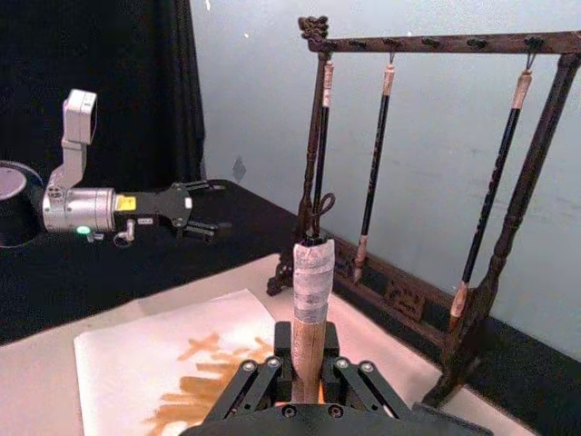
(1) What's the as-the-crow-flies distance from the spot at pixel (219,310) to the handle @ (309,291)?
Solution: 398 mm
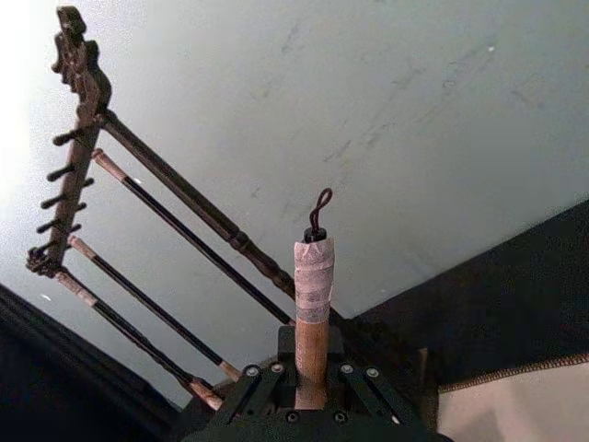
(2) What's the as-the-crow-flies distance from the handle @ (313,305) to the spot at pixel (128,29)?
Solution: 404 mm
